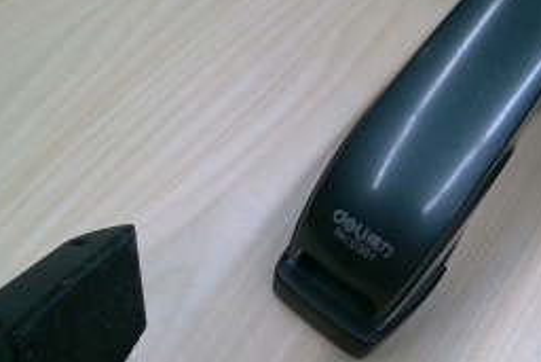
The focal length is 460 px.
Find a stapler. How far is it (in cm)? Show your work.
Pixel: (423, 153)
Endpoints: (375, 102), (490, 180)
Span in the image = sqrt((490 - 375)**2 + (180 - 102)**2) = 139 px
Actual span ~ 4.2 cm
Depth = focal length * actual span / span in the image = 460 * 4.2 / 139 = 13.9 cm
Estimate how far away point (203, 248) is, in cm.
18.2
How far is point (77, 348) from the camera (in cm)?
7.3
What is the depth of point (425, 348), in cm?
17.1
